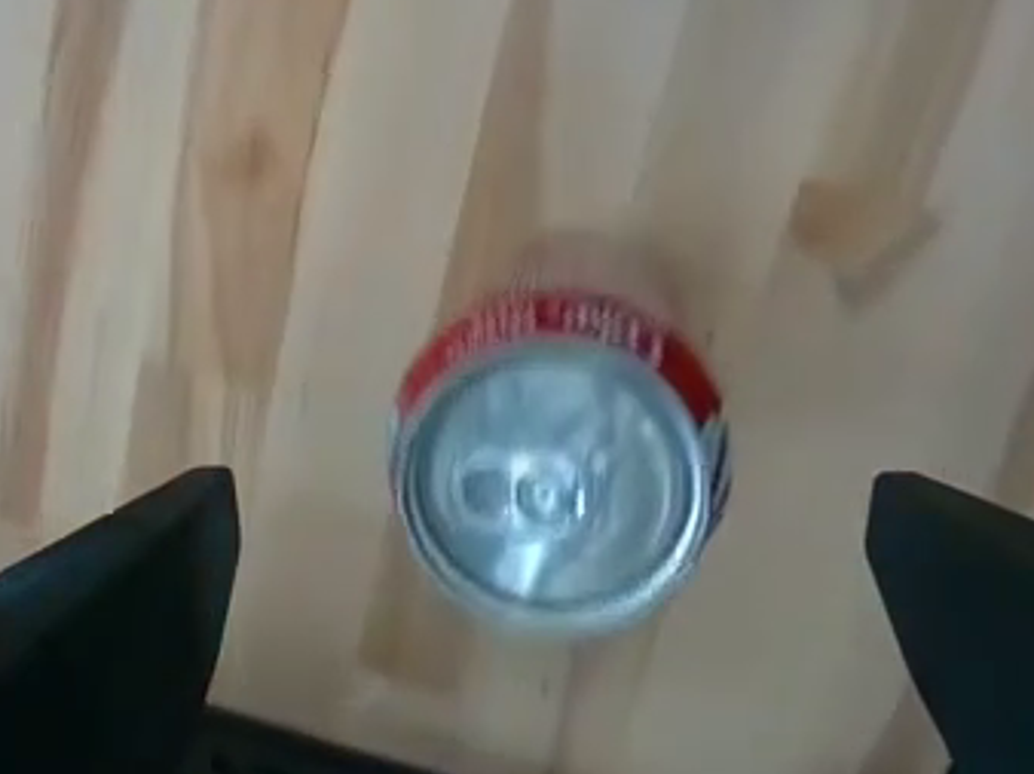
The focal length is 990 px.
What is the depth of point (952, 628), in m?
0.090
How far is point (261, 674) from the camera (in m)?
0.333
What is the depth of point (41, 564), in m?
0.080
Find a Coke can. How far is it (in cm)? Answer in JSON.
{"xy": [561, 426], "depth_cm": 17.0}
